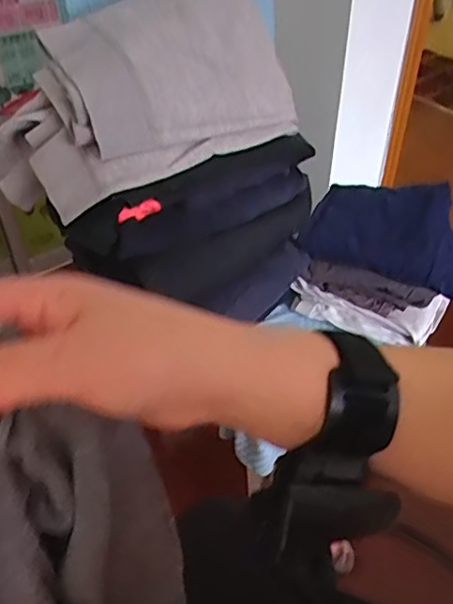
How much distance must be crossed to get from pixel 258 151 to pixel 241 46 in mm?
121

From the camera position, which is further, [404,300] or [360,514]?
[404,300]

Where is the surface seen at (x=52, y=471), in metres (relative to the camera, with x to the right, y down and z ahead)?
(-0.073, 0.071, 0.242)

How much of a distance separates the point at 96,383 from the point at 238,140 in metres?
0.557

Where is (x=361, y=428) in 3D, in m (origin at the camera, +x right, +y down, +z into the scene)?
(0.061, 0.057, 0.257)

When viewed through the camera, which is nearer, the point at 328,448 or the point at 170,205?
the point at 328,448

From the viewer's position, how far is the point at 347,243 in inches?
35.74

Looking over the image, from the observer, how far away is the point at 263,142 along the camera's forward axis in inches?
29.62

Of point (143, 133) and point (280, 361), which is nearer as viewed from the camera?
point (280, 361)

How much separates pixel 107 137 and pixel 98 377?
0.510 m

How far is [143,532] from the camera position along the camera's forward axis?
0.306 metres

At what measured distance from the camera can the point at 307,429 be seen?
10.00 inches

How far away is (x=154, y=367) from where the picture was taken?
0.226 metres

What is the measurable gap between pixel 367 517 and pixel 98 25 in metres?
0.677

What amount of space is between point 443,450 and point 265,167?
1.909 ft

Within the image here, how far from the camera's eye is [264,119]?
722 mm

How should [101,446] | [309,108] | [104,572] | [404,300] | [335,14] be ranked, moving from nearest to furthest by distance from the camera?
[101,446], [104,572], [404,300], [335,14], [309,108]

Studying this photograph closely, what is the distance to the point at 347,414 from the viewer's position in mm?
254

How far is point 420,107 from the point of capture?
1825mm

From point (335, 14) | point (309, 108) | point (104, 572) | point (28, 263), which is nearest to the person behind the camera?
point (104, 572)

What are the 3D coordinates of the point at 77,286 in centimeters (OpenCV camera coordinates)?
(-5.8, -0.5, 23.1)

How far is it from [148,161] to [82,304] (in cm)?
48.9

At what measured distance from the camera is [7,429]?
0.217m
